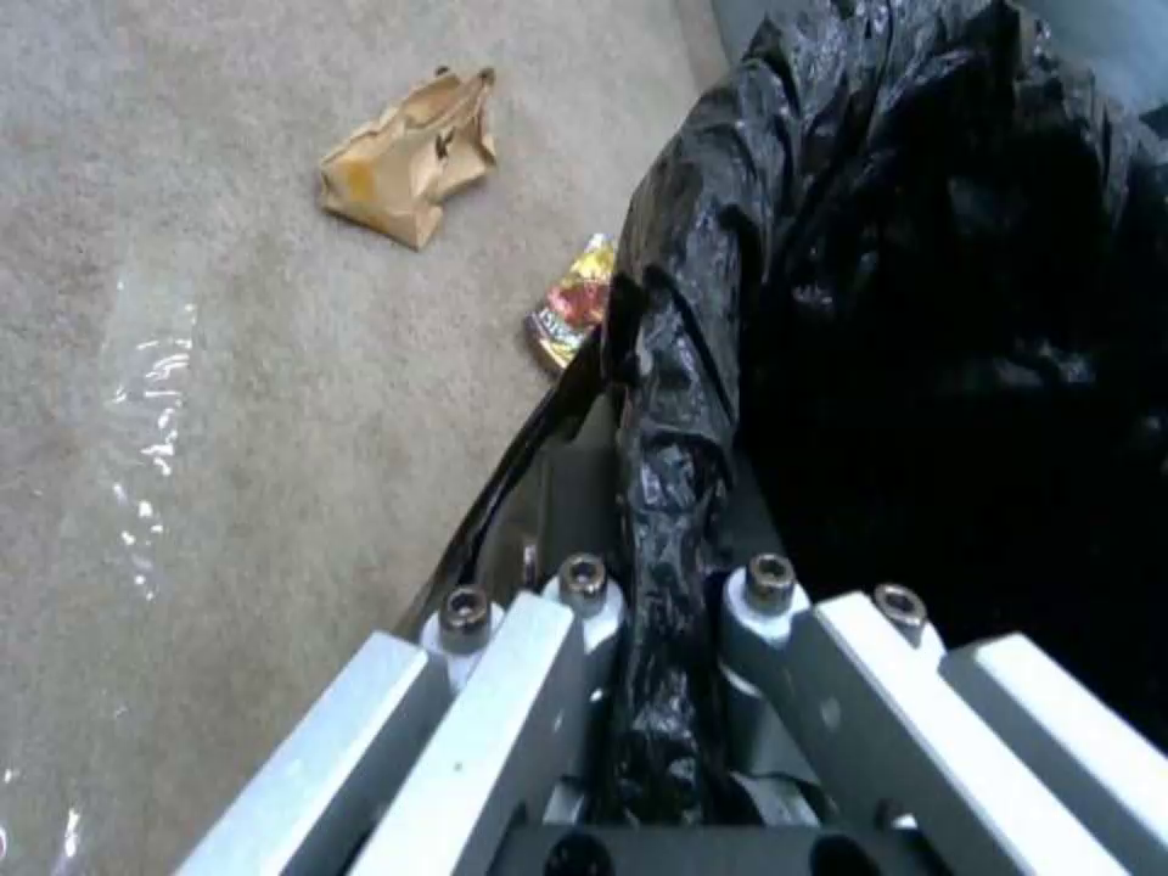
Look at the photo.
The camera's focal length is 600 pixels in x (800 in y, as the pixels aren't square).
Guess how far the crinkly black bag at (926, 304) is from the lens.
18.3 centimetres.
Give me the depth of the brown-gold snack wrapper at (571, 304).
57.9 centimetres.
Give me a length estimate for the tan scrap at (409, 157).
17.5 centimetres.
